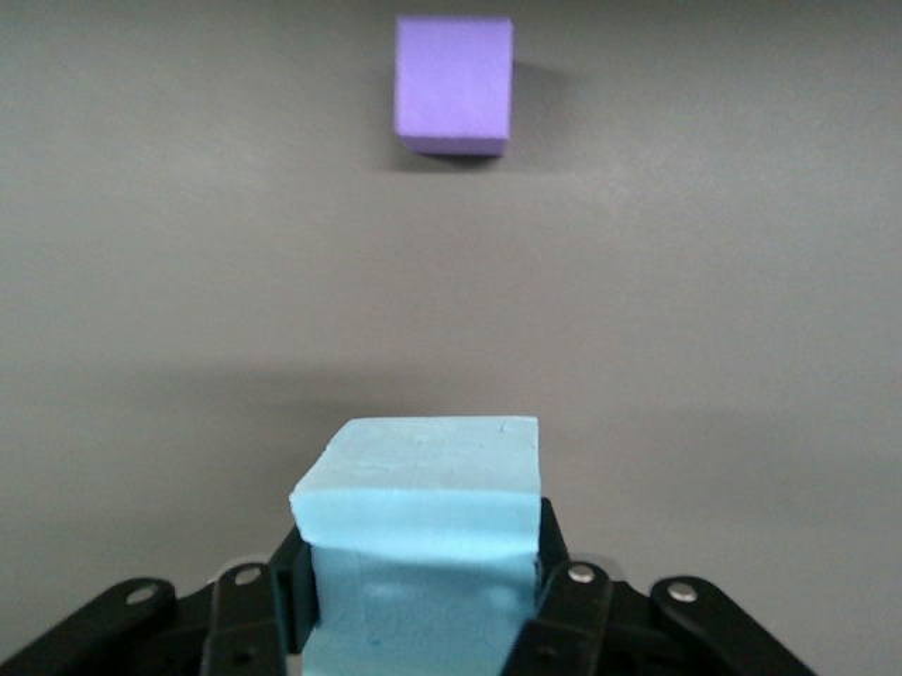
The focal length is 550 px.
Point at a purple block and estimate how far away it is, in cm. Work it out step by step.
Position in the image: (453, 59)
Endpoints: (395, 83), (510, 87)
Size in pixels = √((510 − 395)² + (87 − 83)²) = 115 px
Physical size ≈ 6.4 cm
Distance from the camera = focal length × physical size / size in pixels = 550 × 6.4 / 115 = 30.6 cm
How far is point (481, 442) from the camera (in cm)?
15.9
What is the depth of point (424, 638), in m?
0.132
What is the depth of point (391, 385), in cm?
38.4
